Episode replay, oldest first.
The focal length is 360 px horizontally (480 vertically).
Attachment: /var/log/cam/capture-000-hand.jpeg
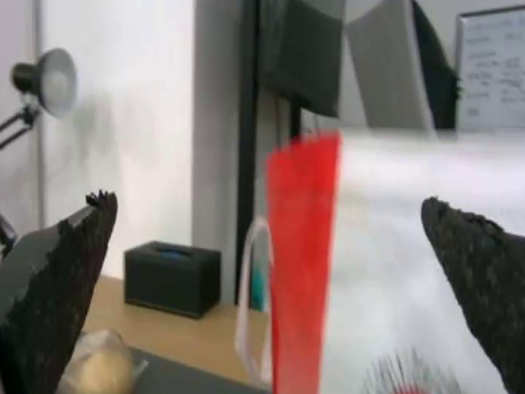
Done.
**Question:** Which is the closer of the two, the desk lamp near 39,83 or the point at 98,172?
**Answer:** the desk lamp near 39,83

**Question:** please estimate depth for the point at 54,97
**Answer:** approx. 84.2cm

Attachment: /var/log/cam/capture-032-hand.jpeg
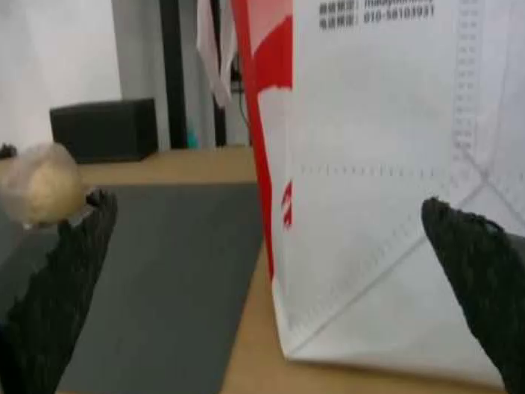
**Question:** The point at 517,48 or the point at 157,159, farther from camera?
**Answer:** the point at 157,159

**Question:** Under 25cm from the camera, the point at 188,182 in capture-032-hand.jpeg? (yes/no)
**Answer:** no

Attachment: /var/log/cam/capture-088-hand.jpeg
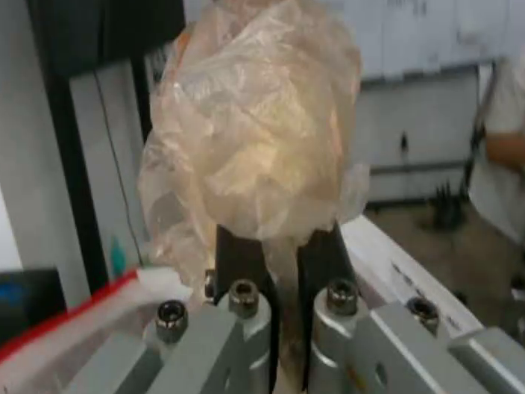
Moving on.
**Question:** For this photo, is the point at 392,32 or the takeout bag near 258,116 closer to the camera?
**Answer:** the takeout bag near 258,116

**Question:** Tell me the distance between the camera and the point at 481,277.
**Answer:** approx. 225.4cm

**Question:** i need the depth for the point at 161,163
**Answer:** approx. 13.2cm

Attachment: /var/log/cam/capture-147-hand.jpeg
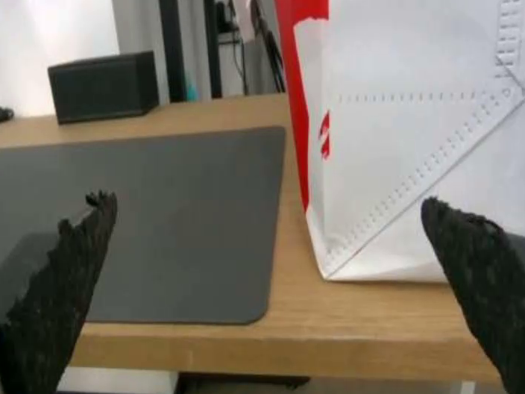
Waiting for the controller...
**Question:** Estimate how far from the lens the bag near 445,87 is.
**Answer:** approx. 20.9cm

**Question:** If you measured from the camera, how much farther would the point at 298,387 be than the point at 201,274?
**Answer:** approx. 97.7cm

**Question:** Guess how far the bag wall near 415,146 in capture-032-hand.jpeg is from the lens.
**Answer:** approx. 19.8cm

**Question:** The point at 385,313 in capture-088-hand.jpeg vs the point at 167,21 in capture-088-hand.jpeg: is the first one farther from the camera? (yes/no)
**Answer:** no

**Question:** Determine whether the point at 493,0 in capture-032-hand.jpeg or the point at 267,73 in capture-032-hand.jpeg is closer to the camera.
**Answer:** the point at 493,0 in capture-032-hand.jpeg

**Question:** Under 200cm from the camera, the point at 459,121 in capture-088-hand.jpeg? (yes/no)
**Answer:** no

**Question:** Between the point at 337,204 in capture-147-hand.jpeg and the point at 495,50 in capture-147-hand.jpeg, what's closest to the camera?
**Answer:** the point at 495,50 in capture-147-hand.jpeg

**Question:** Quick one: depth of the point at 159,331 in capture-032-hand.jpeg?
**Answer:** approx. 28.1cm

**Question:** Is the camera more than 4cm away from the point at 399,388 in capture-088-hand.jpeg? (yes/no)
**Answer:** yes

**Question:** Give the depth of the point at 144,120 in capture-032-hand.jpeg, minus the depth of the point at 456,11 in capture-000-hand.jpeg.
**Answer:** -198.7cm

